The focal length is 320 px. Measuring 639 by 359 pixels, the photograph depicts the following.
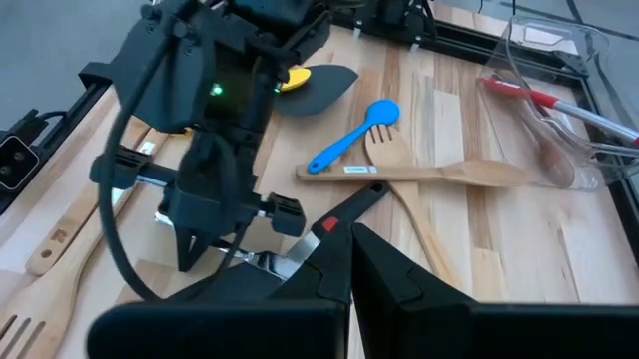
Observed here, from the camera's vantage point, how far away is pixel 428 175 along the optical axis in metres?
0.412

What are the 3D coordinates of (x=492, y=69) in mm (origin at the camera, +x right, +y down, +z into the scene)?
(290, -187, 541)

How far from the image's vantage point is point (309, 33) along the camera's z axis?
0.771 ft

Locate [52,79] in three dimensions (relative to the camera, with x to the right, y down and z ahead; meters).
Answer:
(-1.155, -0.439, 1.393)

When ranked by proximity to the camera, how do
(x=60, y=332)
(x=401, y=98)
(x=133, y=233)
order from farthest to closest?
(x=401, y=98) → (x=133, y=233) → (x=60, y=332)

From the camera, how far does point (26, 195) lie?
1.088ft

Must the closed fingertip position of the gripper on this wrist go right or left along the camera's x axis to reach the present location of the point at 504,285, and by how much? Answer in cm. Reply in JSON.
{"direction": "right", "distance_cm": 20.1}

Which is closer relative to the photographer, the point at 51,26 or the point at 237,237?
the point at 237,237

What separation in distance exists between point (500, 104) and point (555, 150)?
11.1 cm

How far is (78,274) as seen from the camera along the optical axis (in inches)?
11.68

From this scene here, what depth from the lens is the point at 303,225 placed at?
0.301m

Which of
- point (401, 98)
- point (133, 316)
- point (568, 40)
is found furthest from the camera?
point (568, 40)

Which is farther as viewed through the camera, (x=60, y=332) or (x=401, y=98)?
(x=401, y=98)

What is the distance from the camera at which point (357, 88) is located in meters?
0.506

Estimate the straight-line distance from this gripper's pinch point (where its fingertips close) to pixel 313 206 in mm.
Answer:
274

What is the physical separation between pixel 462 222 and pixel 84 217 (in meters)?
0.424

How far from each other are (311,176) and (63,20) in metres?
1.909

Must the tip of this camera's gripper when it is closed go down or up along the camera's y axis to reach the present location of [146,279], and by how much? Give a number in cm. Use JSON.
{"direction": "down", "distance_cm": 7.7}

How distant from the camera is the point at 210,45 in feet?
0.632

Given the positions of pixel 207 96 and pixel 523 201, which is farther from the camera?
pixel 523 201

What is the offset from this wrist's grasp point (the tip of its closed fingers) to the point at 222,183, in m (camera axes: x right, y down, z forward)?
(-0.081, -0.016, 0.128)

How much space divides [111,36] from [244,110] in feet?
5.893

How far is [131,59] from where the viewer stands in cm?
20.0

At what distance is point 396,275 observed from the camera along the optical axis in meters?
0.068

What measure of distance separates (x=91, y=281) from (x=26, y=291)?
0.047 metres

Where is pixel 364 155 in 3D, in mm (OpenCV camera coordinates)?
(61, -34, 438)

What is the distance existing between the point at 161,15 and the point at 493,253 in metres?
0.407
